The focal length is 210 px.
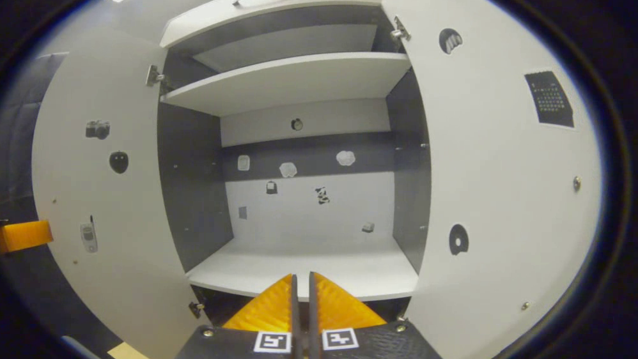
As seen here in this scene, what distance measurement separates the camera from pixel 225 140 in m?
0.480

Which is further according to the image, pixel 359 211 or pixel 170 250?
pixel 359 211

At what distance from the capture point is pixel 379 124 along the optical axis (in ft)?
1.483

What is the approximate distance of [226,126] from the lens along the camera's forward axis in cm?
47.6

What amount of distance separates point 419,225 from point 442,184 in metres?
0.127

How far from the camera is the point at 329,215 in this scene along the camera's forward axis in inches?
18.86

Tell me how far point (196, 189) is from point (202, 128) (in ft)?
0.534

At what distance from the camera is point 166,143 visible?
0.972 feet

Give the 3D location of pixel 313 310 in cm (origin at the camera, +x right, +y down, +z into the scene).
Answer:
(-0.1, 7.6, 8.6)

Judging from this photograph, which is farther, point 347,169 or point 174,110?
point 347,169

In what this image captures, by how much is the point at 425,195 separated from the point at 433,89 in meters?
0.180

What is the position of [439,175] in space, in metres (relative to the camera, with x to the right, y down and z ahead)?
(0.151, -0.008, 0.224)

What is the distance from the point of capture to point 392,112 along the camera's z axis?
16.12 inches

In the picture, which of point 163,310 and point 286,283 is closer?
point 286,283

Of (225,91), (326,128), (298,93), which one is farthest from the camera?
(326,128)

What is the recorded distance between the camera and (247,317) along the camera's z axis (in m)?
0.076

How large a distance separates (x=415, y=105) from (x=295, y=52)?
344 millimetres

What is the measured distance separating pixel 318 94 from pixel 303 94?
1.24 inches

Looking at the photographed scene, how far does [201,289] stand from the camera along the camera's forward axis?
1.078 ft

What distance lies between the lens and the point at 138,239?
8.30 inches

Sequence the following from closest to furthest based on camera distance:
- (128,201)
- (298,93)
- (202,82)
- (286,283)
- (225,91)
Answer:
(286,283) < (128,201) < (202,82) < (225,91) < (298,93)

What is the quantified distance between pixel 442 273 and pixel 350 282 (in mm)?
172

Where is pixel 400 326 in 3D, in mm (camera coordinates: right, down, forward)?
(39, 72, 63)
